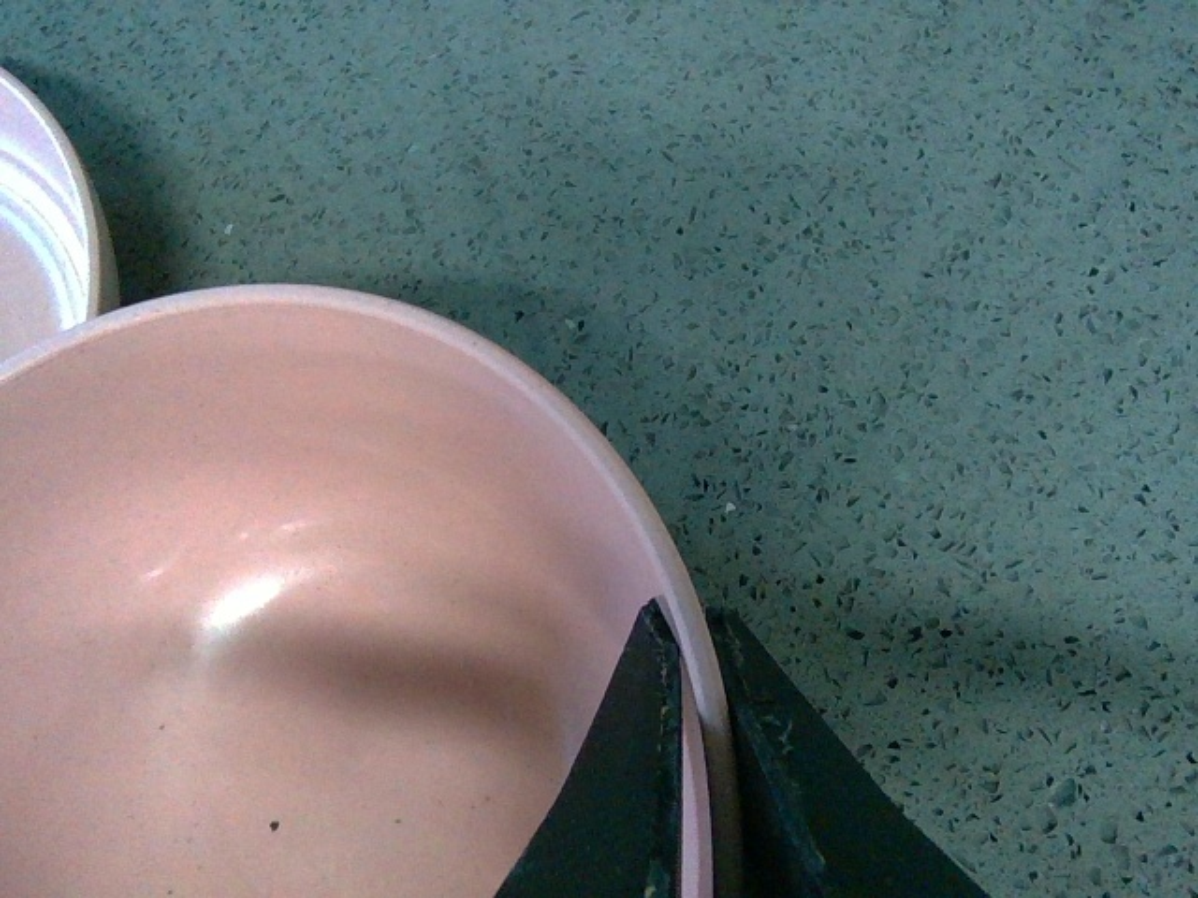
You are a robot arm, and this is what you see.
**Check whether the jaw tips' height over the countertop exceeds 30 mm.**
yes

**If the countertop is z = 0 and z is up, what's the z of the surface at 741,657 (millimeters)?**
59 mm

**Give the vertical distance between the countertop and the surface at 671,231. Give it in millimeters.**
0 mm

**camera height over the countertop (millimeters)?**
147 mm

